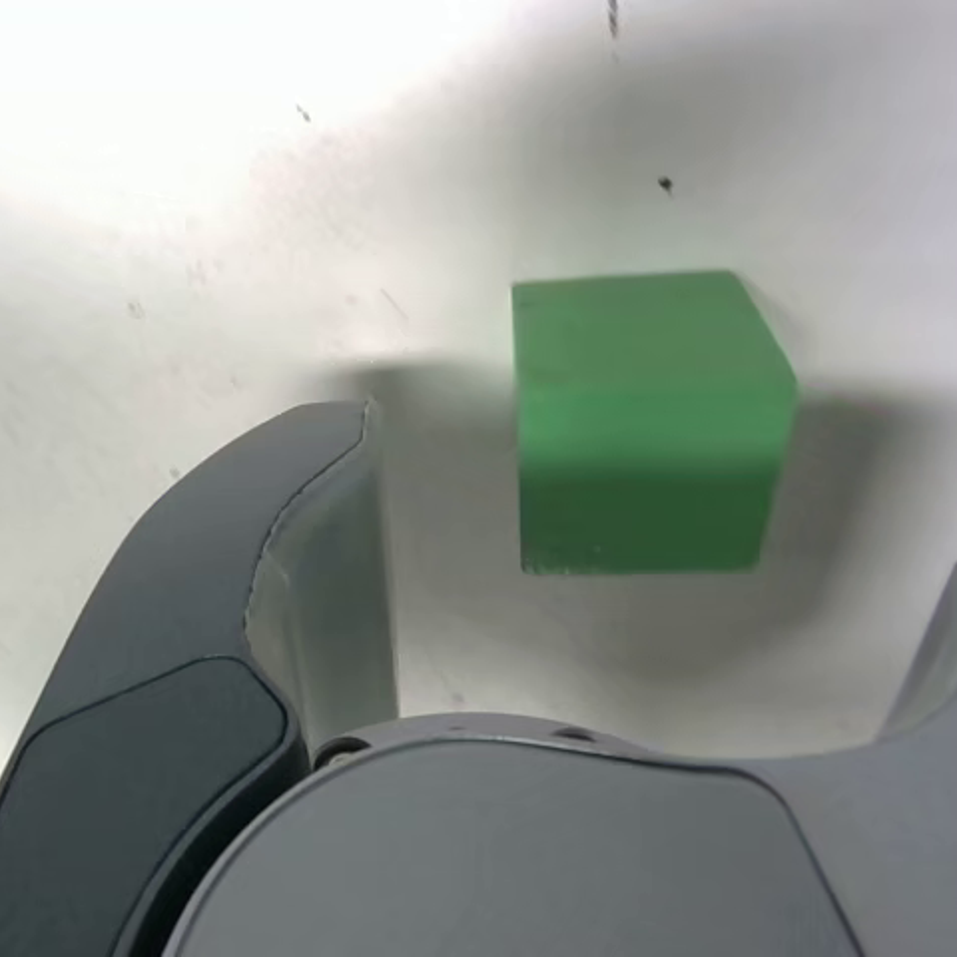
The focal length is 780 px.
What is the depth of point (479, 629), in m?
0.21
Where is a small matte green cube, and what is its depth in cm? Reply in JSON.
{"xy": [644, 421], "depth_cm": 11.8}
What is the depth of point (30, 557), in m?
0.21
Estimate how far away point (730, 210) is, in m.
0.14
